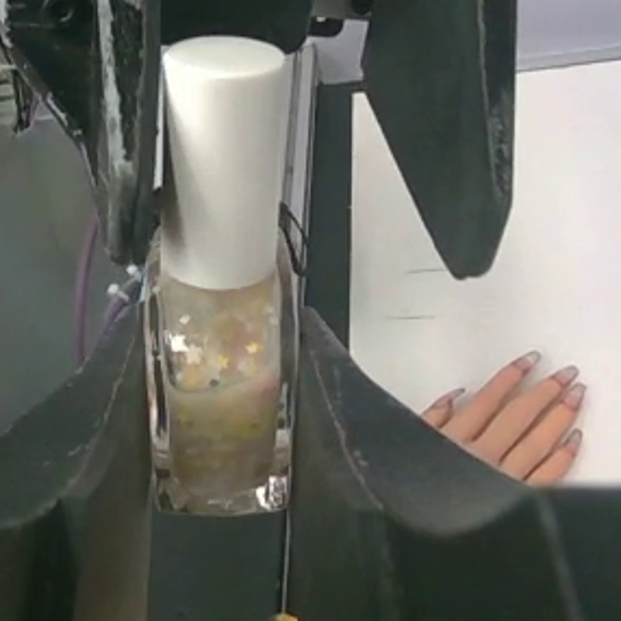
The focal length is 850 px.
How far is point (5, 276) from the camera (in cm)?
72.0
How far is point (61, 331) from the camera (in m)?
0.66
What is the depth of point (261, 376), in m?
0.12
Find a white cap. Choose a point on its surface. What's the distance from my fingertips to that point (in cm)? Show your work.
Where the fingertips would meet: at (224, 328), depth ≈ 14.9 cm
White cap: at (226, 81), depth ≈ 10.2 cm
Ahead = object depth − fingertip depth = 10.2 − 14.9 = -4.7 cm
Right of the fingertips ≈ 0.1 cm
Down from the fingertips ≈ -3.5 cm
Straight-line distance = √(ahead² + right² + down²) = √((-4.7)² + 0.1² + (-3.5)²) = 5.9 cm
